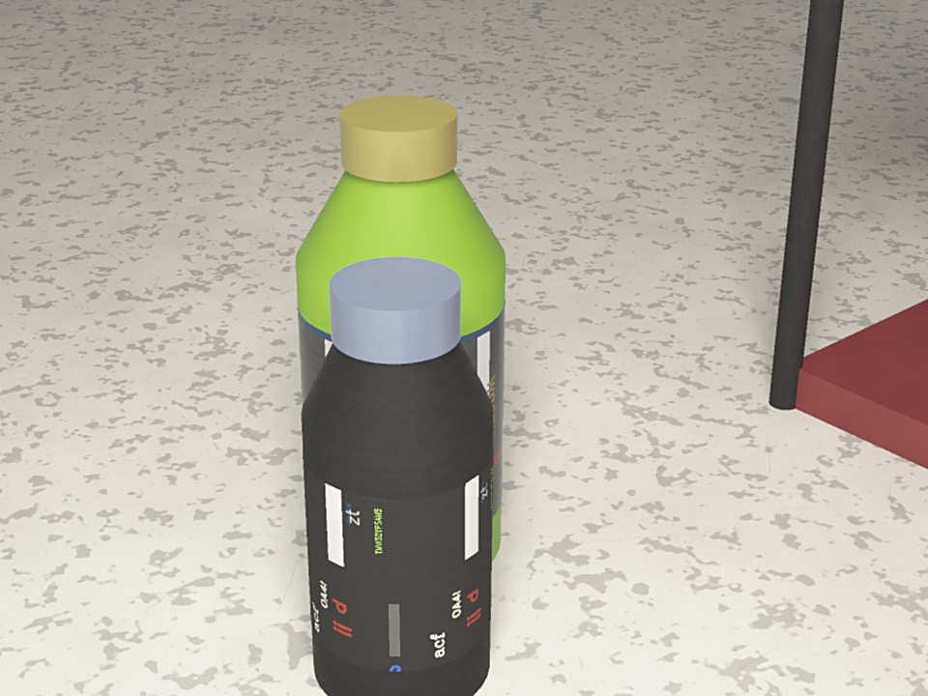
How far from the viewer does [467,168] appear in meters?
0.732

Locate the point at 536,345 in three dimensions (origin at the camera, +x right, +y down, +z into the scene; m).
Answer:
(0.026, -0.001, 0.565)

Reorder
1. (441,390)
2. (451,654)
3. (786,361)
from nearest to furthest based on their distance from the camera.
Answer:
(441,390) < (451,654) < (786,361)

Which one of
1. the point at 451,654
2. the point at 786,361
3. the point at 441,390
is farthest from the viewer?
the point at 786,361

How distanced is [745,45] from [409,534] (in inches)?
24.98

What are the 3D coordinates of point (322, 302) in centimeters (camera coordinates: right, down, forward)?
(-3.6, -1.2, 39.6)

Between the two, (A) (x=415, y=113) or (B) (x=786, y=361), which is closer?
(A) (x=415, y=113)

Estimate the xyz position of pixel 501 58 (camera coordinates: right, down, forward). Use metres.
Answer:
(0.021, -0.167, 0.897)

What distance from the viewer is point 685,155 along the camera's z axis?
750mm

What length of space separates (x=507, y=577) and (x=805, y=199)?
156 mm

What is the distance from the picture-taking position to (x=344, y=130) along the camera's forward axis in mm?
390

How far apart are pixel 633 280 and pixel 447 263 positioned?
0.237 m

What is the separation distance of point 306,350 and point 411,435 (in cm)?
7.2

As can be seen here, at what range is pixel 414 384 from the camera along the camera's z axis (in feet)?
1.140

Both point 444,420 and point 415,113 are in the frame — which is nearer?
point 444,420

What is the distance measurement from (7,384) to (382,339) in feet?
0.785

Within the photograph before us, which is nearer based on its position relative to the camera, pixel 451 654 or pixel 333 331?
pixel 333 331

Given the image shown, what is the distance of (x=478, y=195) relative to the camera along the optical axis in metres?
0.700

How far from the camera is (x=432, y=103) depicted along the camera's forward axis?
1.318 ft

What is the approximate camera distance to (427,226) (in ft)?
1.280

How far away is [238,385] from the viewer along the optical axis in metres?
0.537

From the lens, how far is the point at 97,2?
3.315ft
